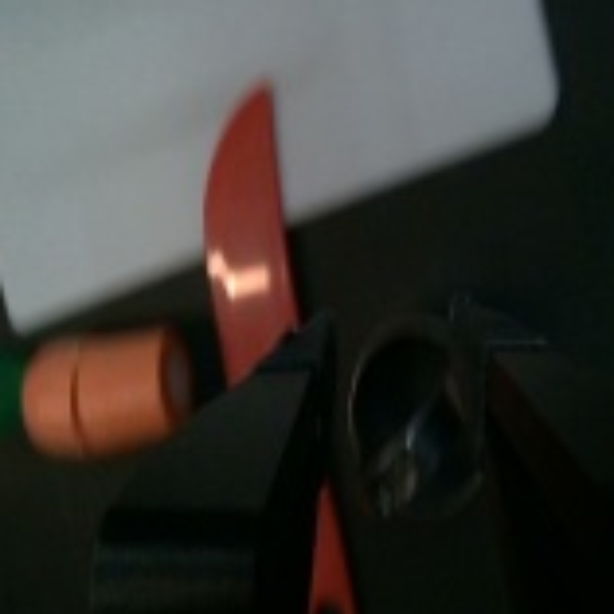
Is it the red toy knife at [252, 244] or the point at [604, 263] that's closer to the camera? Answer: The point at [604, 263] is closer to the camera.
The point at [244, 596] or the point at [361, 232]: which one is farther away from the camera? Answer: The point at [361, 232] sits farther back.
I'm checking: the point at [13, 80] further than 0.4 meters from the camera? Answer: No
